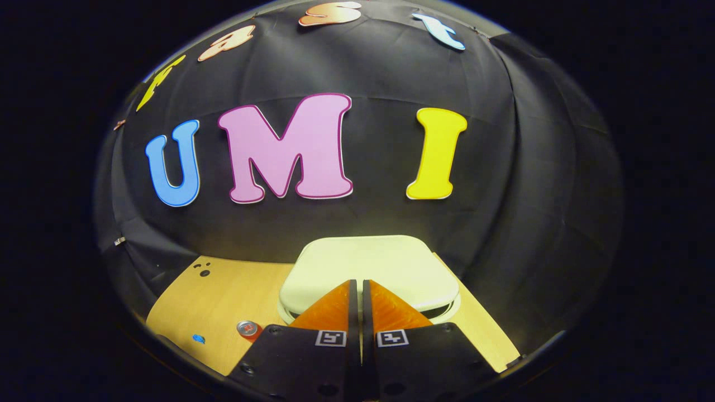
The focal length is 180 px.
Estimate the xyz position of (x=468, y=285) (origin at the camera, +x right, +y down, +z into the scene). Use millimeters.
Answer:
(539, 437, 678)

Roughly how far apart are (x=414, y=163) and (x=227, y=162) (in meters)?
0.511

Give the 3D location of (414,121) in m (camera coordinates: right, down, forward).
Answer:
(0.146, -0.246, 0.400)

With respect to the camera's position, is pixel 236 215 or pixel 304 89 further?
pixel 236 215

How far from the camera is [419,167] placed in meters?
0.461

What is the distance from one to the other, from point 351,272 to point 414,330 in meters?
0.146

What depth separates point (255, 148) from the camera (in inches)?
14.78

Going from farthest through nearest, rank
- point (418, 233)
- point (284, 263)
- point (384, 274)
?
point (284, 263)
point (418, 233)
point (384, 274)

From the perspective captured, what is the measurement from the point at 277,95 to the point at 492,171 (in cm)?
70.3

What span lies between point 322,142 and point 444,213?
1.456 feet

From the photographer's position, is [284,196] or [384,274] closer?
[384,274]

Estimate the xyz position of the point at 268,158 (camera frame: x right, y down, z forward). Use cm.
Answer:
(-22.4, -13.4, 39.5)

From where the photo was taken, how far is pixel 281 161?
405 millimetres

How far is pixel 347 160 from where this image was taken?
0.432 meters

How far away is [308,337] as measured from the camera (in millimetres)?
61

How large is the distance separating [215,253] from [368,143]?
0.750 m

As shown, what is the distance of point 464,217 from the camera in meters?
0.557

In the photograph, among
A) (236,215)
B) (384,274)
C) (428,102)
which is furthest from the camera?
(236,215)

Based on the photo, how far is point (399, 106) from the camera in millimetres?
378

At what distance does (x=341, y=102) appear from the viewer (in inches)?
14.15

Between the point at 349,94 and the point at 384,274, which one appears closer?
the point at 384,274

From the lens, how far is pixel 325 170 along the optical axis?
43.4 centimetres

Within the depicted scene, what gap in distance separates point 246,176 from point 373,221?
38.9 cm
